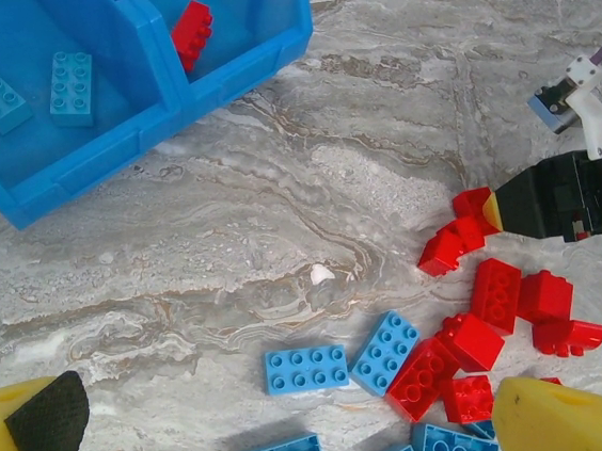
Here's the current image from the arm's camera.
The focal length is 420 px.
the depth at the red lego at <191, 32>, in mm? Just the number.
386

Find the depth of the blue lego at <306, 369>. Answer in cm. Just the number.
32.1

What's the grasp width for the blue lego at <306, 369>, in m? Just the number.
0.032

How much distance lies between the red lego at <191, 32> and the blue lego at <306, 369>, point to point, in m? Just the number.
0.317

